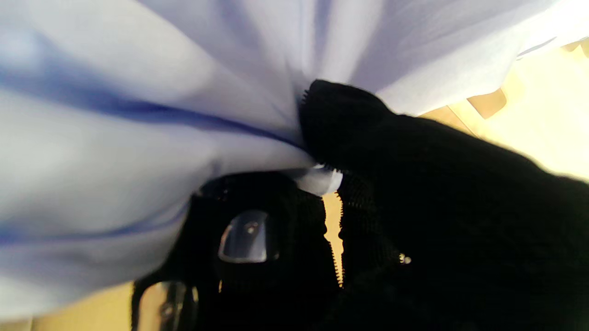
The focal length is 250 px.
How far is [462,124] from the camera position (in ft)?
1.230

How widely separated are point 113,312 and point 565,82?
2.449 feet

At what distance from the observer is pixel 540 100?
0.414 metres

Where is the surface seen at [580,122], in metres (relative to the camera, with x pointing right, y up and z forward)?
(0.494, 0.073, 0.427)

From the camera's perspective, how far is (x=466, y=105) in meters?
0.381

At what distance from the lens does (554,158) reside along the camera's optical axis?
0.403m

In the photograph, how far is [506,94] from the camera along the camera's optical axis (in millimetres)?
401

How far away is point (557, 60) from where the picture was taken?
0.438 m

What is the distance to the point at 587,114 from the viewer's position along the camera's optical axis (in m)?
0.435

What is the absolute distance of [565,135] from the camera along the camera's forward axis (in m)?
0.415

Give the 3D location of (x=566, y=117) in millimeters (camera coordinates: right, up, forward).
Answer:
(461, 80, 421)

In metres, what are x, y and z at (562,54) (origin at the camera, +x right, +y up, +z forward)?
(0.481, 0.200, 0.444)

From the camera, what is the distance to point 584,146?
42.1 cm
